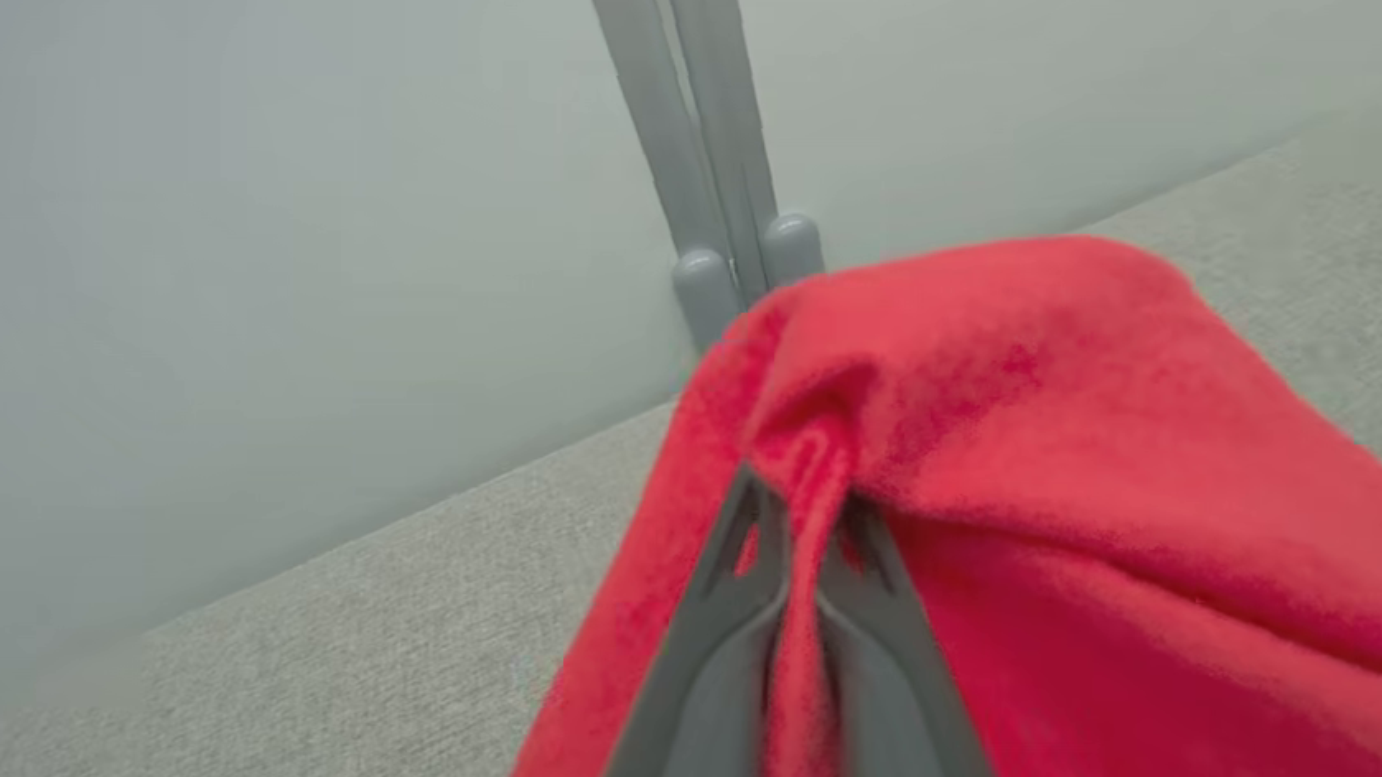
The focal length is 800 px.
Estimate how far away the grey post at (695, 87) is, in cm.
46.2
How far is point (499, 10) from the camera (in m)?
0.402
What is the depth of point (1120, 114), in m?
0.560
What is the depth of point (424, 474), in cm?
56.1
